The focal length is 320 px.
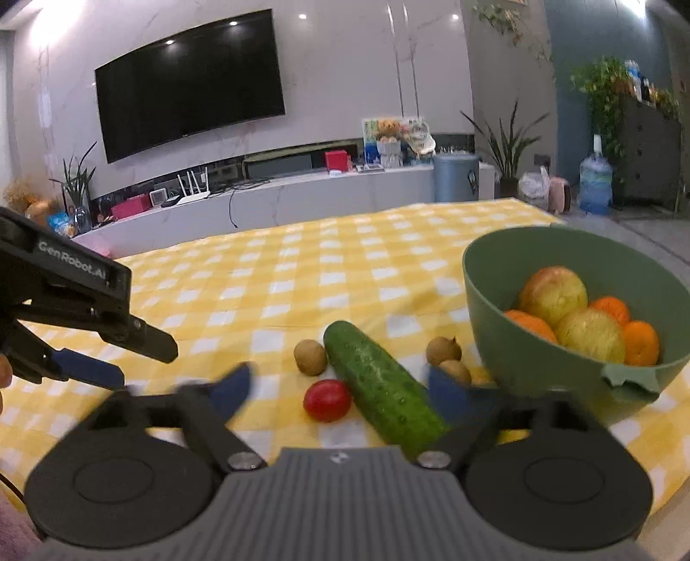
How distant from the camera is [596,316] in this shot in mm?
160

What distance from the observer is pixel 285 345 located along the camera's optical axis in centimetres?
28.0

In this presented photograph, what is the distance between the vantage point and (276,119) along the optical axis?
170.5cm

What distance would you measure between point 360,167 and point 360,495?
1.90 m

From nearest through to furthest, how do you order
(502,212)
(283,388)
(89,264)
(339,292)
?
(89,264) → (283,388) → (339,292) → (502,212)

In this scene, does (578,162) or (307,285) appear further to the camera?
(578,162)

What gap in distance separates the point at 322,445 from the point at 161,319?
0.26 m

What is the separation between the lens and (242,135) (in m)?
1.73

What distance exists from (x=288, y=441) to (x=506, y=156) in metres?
2.11

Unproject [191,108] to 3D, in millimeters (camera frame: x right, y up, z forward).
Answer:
(-871, 1059, 1534)

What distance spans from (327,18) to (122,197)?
1770mm

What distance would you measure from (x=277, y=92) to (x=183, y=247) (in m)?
1.41

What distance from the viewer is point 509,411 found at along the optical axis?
7.8 centimetres

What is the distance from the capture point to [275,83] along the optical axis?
1.53m

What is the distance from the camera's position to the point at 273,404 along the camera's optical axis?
220 mm

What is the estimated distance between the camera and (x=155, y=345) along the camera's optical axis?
158 mm

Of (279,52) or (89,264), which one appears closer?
(89,264)

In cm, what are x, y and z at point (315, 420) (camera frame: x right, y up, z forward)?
(-1.6, -8.7, 20.4)

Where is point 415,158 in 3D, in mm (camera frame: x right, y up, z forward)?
(451, 796, 1810)

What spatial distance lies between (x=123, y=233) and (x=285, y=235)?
1691mm

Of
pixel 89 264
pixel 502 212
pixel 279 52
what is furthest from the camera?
pixel 279 52

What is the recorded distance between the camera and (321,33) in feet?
4.80
